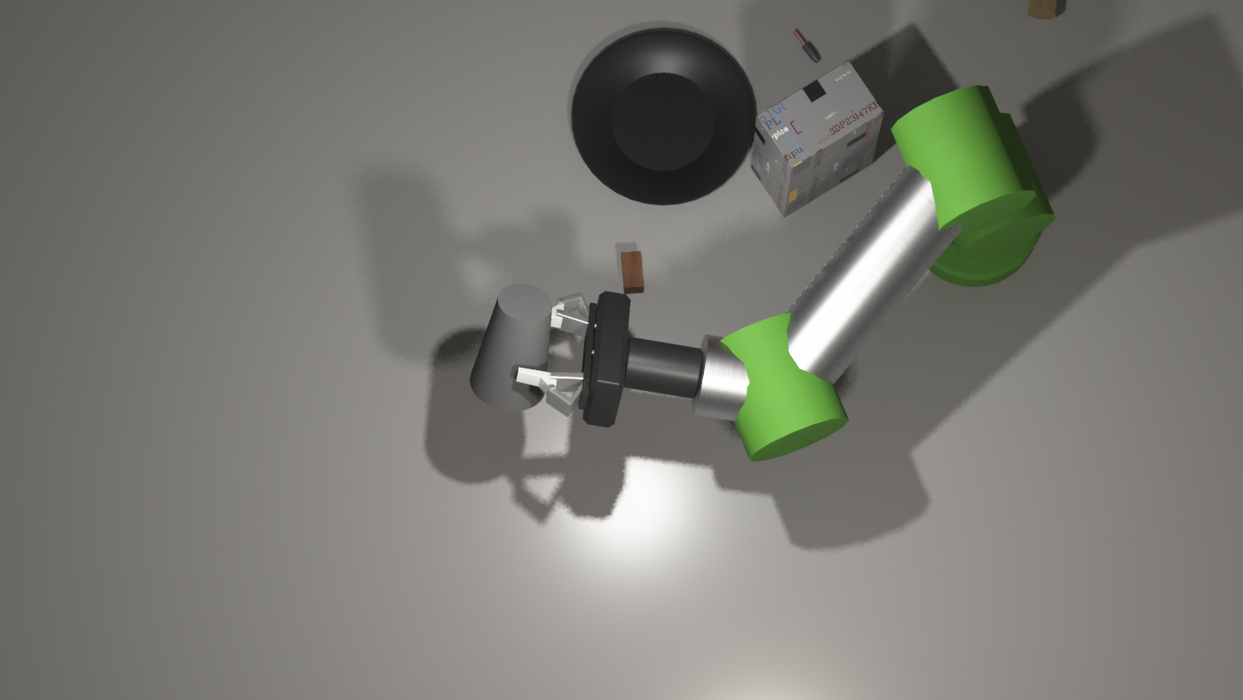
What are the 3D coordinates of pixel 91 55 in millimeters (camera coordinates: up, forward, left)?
(284, 3031, 511)

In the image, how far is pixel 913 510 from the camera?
2919 mm

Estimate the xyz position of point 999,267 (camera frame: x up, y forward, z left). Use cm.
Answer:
(7.7, 293.7, -35.3)

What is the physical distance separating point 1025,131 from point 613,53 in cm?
40.2

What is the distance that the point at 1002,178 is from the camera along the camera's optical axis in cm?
269.2

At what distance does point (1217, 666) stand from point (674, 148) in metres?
0.702

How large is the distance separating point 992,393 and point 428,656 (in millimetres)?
580

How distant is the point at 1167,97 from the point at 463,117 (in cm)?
67.5

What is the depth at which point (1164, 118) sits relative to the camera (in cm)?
300.6

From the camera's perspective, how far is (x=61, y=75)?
3026mm

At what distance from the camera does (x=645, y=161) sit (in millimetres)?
2997

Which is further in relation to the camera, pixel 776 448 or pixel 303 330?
pixel 303 330

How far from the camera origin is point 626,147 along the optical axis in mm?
3000

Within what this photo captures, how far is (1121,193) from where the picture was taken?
298.9 cm

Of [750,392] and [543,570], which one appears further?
[543,570]

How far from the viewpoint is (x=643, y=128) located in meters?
3.004

